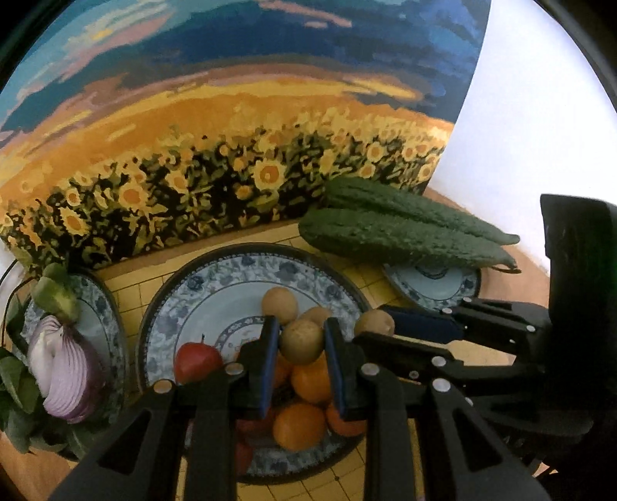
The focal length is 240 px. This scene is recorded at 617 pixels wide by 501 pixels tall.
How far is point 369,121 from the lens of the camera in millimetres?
169

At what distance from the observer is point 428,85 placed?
14.9cm

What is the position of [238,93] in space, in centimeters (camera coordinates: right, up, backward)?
(-3.9, 10.7, -11.8)

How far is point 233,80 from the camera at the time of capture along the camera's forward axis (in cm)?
11.0

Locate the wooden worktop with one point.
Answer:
(505, 286)

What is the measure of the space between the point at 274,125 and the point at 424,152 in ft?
0.585

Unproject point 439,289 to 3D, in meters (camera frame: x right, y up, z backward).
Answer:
(0.142, -0.027, -0.209)

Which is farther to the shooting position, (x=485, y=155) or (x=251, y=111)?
(x=485, y=155)

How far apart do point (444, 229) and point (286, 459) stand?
22.5 centimetres

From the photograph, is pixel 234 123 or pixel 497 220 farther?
pixel 497 220

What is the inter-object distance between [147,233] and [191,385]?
0.153 m

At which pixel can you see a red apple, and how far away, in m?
[196,360], 0.122 m

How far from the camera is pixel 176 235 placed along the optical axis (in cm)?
19.0

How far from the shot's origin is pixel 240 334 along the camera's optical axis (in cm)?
16.2

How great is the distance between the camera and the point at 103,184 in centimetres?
12.0

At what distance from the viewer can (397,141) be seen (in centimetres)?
19.8

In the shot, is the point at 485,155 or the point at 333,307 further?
the point at 485,155

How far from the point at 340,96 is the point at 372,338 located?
0.166m

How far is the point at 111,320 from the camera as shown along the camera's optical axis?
13.9cm
